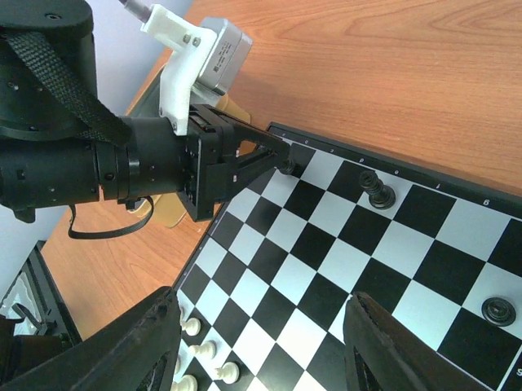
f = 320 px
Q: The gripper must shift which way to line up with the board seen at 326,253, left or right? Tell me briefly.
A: right
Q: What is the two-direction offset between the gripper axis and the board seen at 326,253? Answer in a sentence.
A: It's 50 millimetres to the right and 88 millimetres down in the gripper's frame.
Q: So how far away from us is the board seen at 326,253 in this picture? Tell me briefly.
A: Depth: 256 millimetres.
